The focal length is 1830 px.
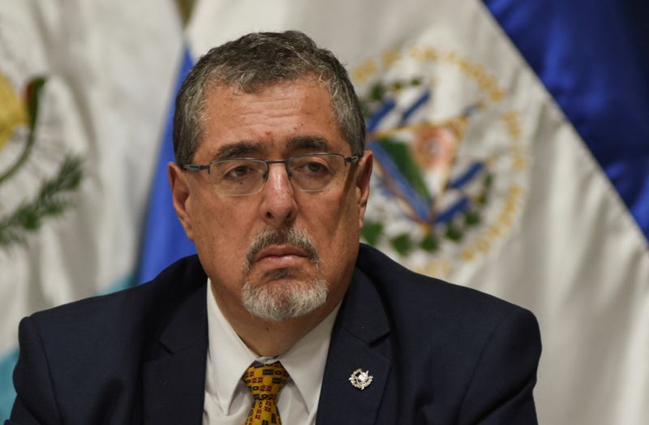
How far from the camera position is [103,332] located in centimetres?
438

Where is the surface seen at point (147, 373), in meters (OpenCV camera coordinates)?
(-0.42, 0.38, 4.32)

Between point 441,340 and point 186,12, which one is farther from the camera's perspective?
point 186,12

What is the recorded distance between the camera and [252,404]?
420 cm

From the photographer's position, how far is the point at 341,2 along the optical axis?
6.75m

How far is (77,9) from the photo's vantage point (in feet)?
22.5

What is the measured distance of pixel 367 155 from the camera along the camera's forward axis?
14.4 ft

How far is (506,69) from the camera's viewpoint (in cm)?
667

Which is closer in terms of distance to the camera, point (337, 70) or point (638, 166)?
point (337, 70)

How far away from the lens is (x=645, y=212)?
6566 mm

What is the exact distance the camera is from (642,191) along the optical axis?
6578 mm

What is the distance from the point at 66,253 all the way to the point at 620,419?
210 cm

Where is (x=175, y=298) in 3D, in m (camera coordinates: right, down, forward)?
(-0.39, 0.22, 4.75)

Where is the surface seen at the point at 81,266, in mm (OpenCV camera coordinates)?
(-898, 199, 6773)

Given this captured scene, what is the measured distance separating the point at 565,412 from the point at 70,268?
1.88 m

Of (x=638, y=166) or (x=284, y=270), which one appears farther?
(x=638, y=166)

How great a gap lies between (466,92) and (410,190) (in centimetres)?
40

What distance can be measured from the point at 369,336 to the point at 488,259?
7.82 ft

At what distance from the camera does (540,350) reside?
4.21m

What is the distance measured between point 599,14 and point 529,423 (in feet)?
9.37

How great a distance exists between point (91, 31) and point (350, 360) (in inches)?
119
